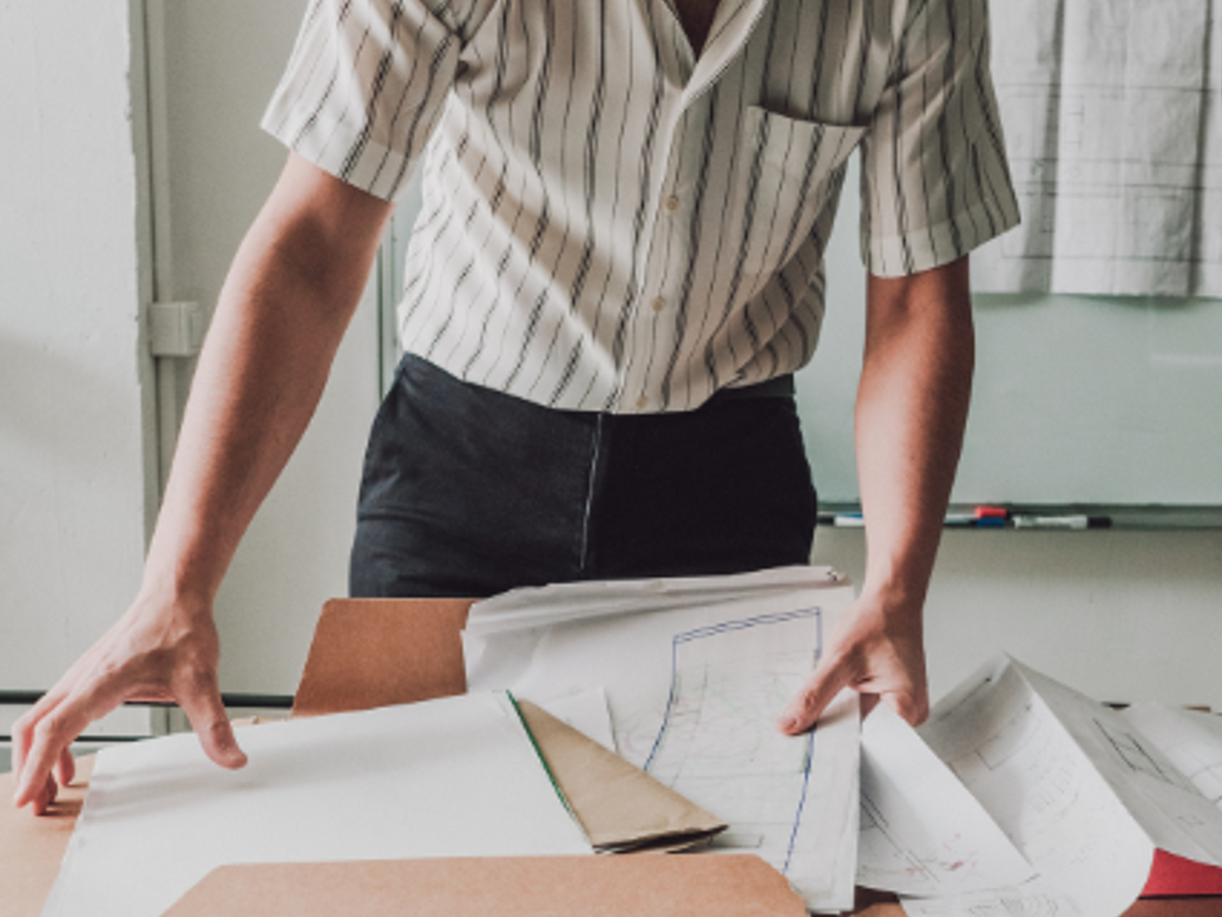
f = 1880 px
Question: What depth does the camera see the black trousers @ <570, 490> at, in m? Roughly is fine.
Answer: Somewhere near 1.52 meters.

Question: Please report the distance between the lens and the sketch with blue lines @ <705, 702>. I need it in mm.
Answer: It's roughly 1262 millimeters from the lens.

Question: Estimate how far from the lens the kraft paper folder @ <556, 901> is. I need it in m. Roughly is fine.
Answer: Looks like 1.01 meters.

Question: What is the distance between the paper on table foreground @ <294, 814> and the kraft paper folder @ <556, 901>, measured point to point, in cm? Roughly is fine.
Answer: Just about 19 centimeters.

